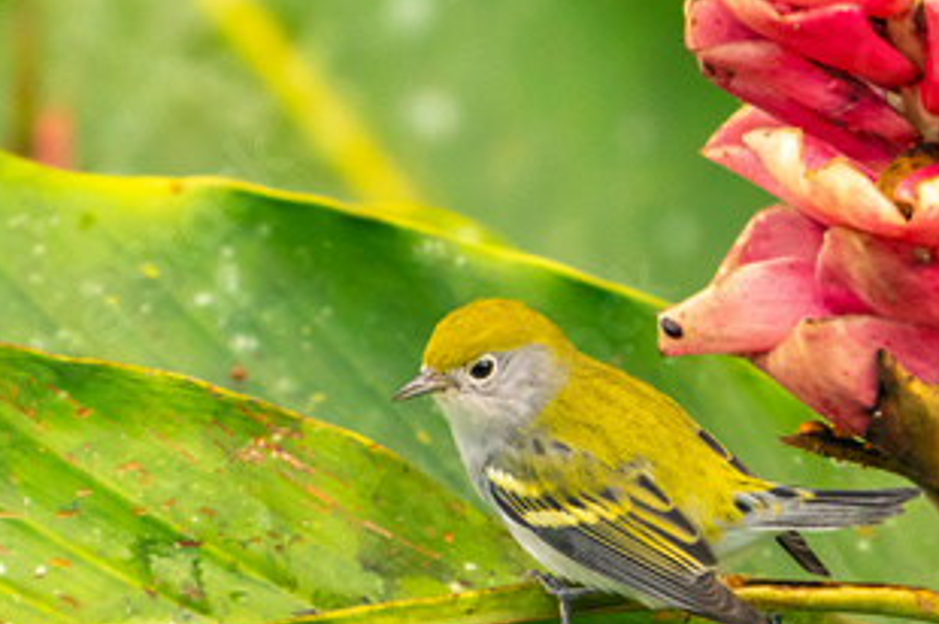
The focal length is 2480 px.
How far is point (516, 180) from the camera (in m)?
0.606
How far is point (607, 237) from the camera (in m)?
0.582
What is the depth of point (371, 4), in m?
0.625
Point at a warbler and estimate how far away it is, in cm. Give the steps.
Location: (610, 468)
Edges: (428, 365), (822, 570)
Span in the image = √((822 − 428)² + (570 − 365)²) = 444 px
Real span ≈ 8.6 cm
Depth = focal length × real span / span in the image = 2480 × 8.6 / 444 = 48.0 cm
